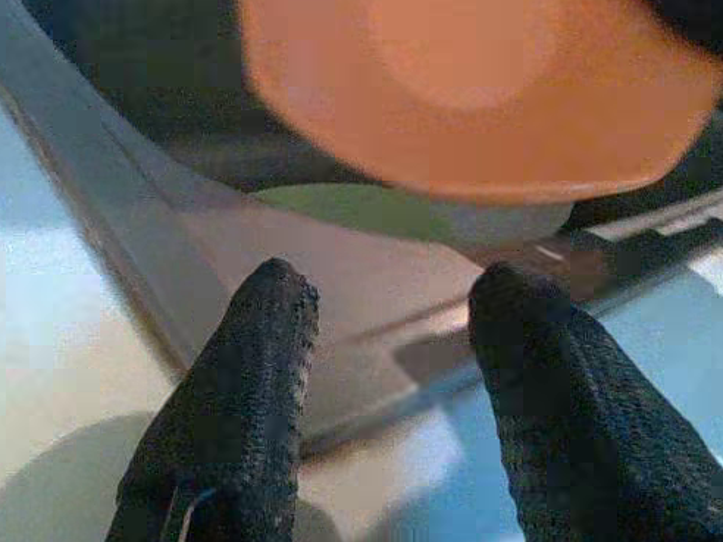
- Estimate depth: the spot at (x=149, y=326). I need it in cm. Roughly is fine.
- Depth: 13 cm.
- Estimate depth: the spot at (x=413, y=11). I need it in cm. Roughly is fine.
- Depth: 21 cm.
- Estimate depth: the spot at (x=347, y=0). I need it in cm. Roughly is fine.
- Depth: 21 cm.
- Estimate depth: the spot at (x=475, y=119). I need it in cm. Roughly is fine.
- Depth: 21 cm.
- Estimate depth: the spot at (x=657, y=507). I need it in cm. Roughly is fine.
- Depth: 6 cm.
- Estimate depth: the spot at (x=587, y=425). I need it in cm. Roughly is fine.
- Depth: 7 cm.
